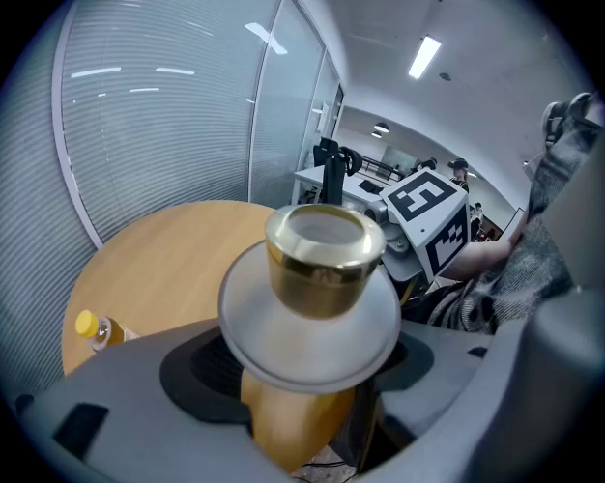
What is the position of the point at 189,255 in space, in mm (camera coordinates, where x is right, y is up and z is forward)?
(-363, -44, 403)

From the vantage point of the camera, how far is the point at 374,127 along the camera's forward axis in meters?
3.102

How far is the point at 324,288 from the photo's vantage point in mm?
61

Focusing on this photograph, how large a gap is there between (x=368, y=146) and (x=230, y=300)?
470.1 centimetres

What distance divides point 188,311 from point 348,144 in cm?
466.1

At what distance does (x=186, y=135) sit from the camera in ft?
1.710

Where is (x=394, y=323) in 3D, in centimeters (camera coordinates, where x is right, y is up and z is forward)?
(5.6, -4.9, 7.3)

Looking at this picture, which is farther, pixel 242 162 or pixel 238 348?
pixel 242 162

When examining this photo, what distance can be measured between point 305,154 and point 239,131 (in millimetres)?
1466

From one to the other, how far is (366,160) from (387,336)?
4.641 meters

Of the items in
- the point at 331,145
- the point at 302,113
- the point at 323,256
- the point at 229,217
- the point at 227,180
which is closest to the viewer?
the point at 323,256

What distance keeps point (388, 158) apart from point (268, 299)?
4766 mm

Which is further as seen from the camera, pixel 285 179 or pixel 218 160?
pixel 285 179

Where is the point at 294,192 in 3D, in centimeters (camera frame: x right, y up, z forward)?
(-8.5, 50.9, 148.0)

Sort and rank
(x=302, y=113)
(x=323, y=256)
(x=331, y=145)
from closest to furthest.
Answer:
1. (x=323, y=256)
2. (x=302, y=113)
3. (x=331, y=145)

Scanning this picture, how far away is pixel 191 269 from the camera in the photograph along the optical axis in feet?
1.214

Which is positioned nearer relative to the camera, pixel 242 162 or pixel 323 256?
pixel 323 256

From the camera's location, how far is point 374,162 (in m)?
3.593

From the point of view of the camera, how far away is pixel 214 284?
355 millimetres

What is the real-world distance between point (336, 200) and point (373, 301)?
96.2cm

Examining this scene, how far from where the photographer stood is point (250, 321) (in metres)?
0.070

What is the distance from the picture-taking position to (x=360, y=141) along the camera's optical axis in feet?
11.349

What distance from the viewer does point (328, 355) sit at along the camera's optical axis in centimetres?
6.3
